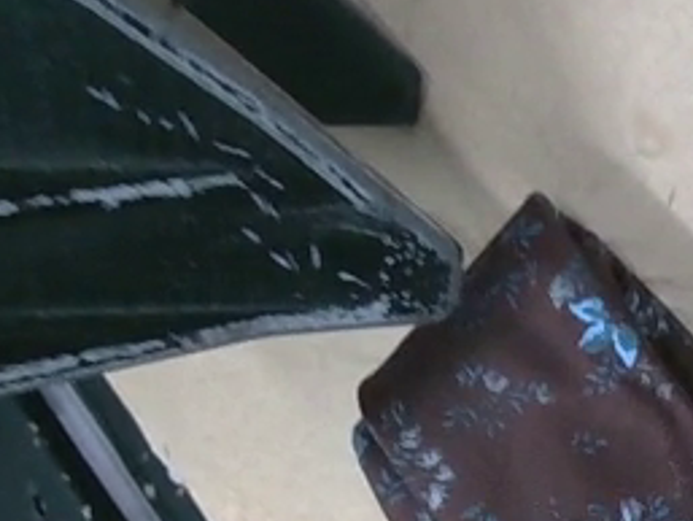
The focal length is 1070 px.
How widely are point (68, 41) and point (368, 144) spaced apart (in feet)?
0.353

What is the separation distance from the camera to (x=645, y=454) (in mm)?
161

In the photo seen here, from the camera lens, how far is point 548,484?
0.550 ft

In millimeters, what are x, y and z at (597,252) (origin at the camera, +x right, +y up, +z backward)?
(44, 2, -187)

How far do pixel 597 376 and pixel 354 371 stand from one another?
8.1cm

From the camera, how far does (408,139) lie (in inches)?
9.15

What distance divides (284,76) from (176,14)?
0.267 feet

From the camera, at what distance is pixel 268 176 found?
0.486 feet

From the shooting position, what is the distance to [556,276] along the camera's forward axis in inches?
7.02

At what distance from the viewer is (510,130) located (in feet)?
0.709

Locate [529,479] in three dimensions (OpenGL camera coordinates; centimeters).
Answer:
(2.9, -3.5, -16.9)

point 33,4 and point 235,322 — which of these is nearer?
point 33,4

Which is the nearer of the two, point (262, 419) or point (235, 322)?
point (235, 322)

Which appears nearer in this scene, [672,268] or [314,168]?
[314,168]

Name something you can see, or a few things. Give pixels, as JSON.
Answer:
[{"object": "tie", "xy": [618, 419]}]

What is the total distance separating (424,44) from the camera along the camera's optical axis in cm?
23.1

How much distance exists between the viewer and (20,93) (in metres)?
0.140

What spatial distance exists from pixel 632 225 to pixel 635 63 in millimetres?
30
